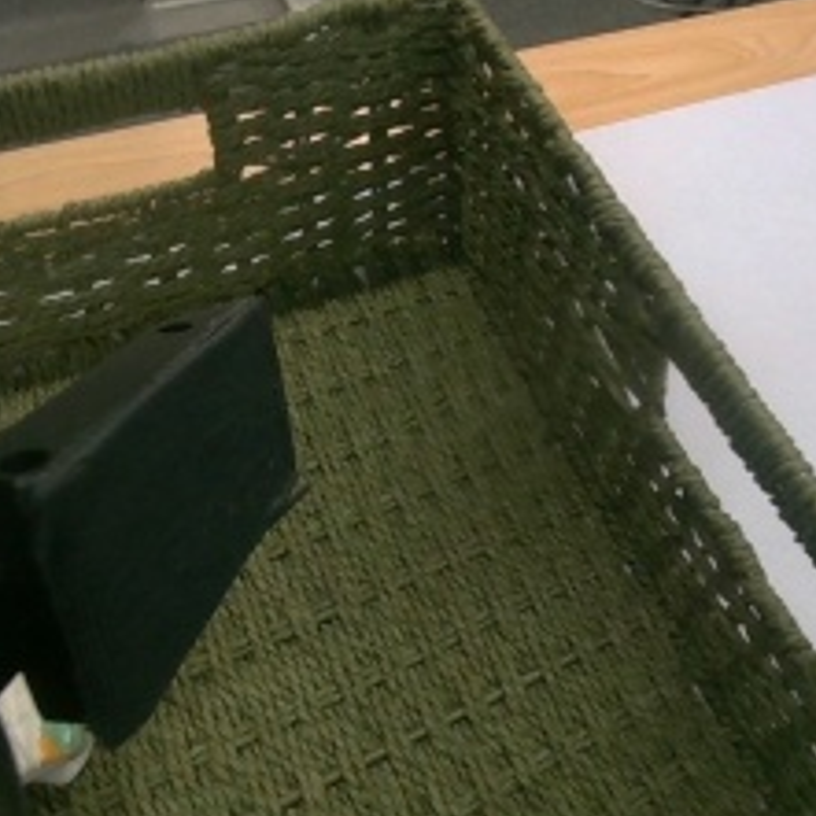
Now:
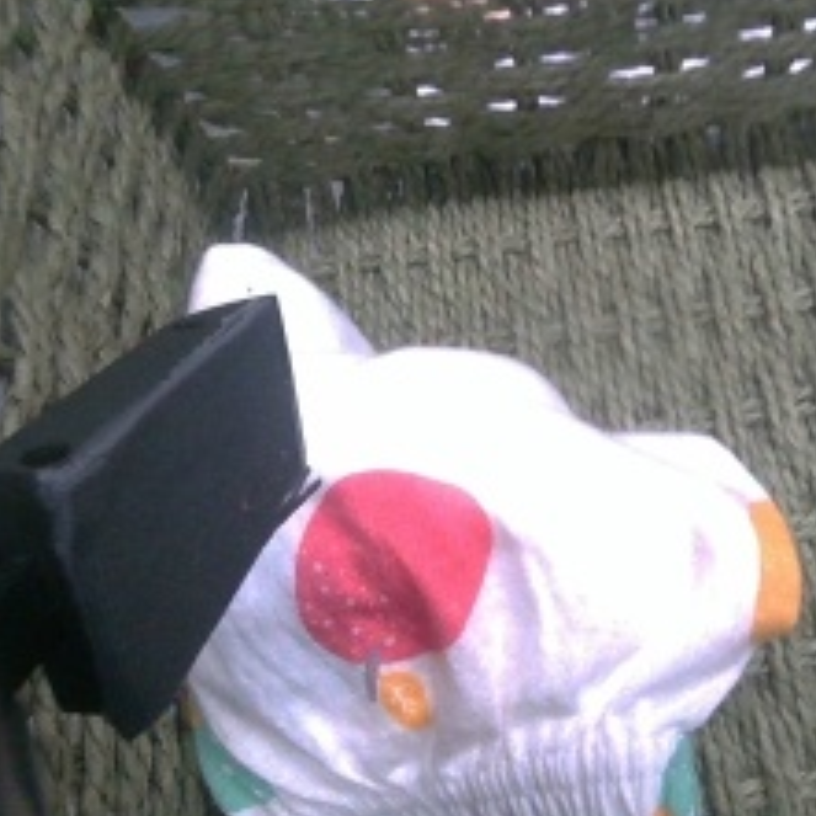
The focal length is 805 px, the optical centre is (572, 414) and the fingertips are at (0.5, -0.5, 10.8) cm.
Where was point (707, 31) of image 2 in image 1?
[98, 263]
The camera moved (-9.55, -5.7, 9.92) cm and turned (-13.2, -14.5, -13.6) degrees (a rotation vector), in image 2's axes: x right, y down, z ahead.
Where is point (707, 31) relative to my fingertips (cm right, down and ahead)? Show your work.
Same point in image 1: (98, 263)
Lens distortion: small
Without the rotation = (98, 263) rotated by (13.2, 14.5, 13.6) degrees = (381, 2)
Shift in x = 381 - 707 = -326 px
Pixels from centre = 381 - 572 = -191 px
Depth = (focal length · move right - pixels from centre · move ahead) / shift = (805 · (-9.55) - (-191) · 9.92) / (-326) = (-7687.75 - (-1894.72)) / (-326) = -5793.03 / (-326) = 17.8 cm
Right of the camera = (x - centre x) · depth / focal length = (707 - 572) · 17.8 / 805 = 3.0 cm
Down from the camera = (y - centre y) · depth / focal length = (31 - 414) · 17.8 / 805 = -8.5 cm
Offset = (right, down, depth) - fingertips = (3.0, -8.5, 17.8) - (0.5, -0.5, 10.8) = (2.5, -8.0, 7.0) cm
If I closed now, would that point be between the fingertips? no
